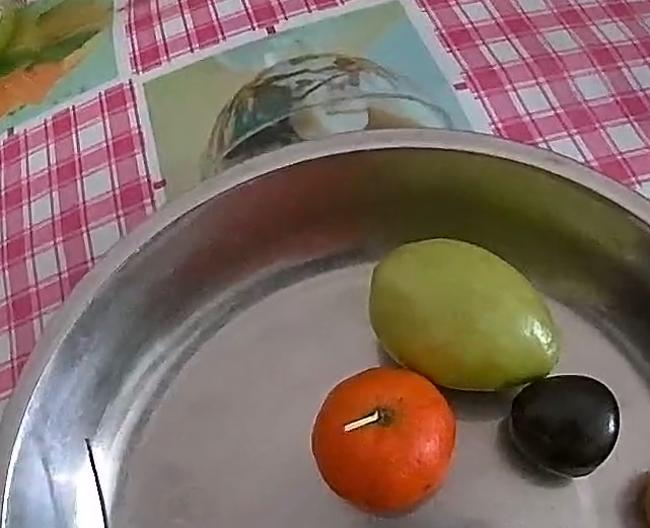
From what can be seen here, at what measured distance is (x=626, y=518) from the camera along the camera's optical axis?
15.1cm

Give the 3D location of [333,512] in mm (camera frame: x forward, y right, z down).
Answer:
(165, 2, 70)

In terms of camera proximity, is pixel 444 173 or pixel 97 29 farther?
pixel 97 29

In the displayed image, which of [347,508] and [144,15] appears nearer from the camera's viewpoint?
[347,508]

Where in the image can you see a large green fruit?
(462, 317)

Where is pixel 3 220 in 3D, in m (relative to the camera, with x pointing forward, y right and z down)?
(0.232, -0.131, -0.023)

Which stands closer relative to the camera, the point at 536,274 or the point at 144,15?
the point at 536,274

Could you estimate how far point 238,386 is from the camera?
0.605 ft

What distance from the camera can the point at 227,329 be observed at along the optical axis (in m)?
0.191

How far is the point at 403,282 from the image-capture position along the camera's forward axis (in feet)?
0.522

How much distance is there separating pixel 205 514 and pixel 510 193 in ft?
0.428

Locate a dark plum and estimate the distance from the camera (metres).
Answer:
[566, 421], 0.144 metres

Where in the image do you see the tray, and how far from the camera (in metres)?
[621, 262], 0.167 metres

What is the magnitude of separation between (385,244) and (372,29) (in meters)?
0.106

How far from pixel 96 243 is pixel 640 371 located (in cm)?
18.9

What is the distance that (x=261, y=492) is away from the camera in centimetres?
17.0

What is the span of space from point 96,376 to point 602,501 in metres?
0.152

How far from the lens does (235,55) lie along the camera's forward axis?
0.814 ft

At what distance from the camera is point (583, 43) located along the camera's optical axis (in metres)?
0.231

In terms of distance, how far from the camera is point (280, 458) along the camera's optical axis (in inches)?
6.85
